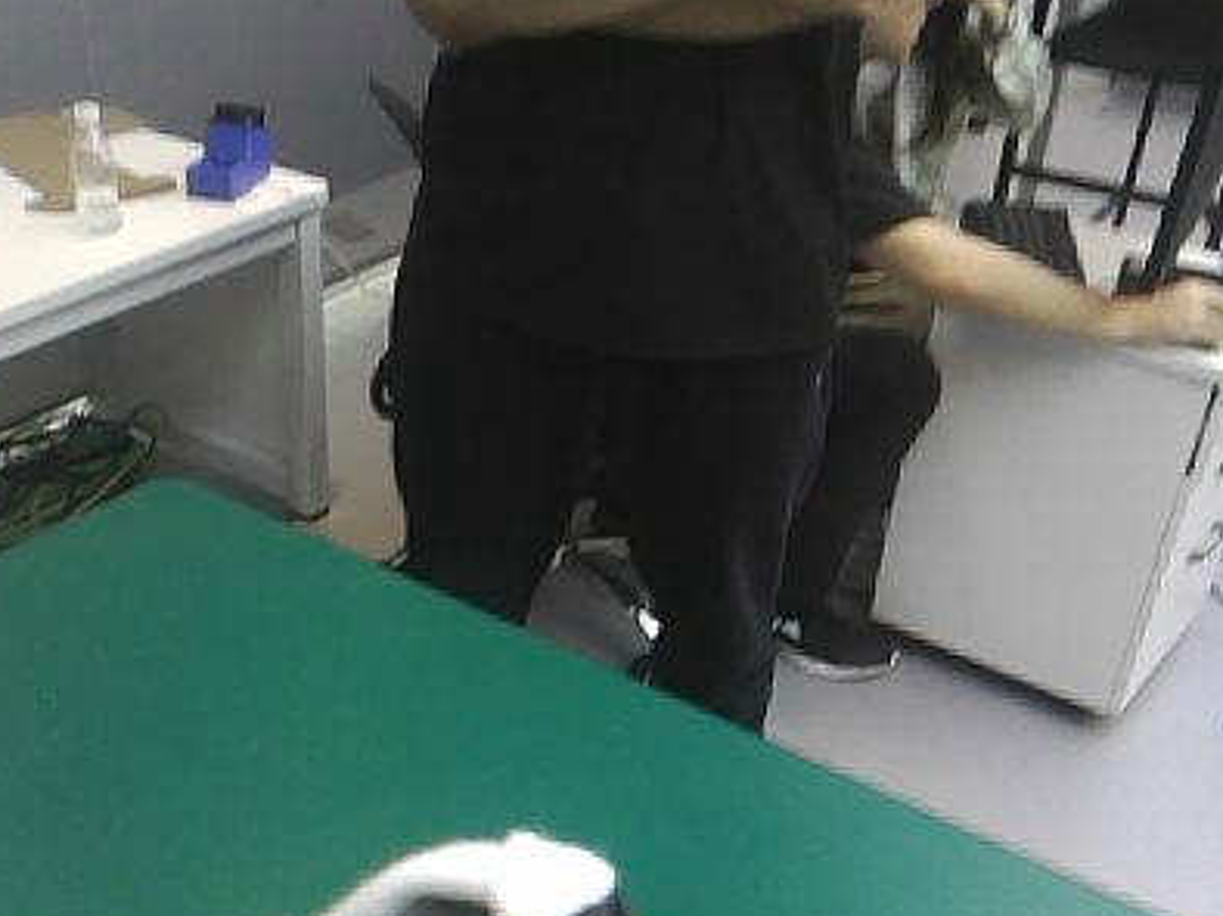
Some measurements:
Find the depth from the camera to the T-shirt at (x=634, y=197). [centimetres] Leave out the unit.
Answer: 129.0
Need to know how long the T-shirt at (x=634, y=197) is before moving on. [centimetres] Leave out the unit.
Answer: 38.0
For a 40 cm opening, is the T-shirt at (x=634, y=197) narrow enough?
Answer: Yes
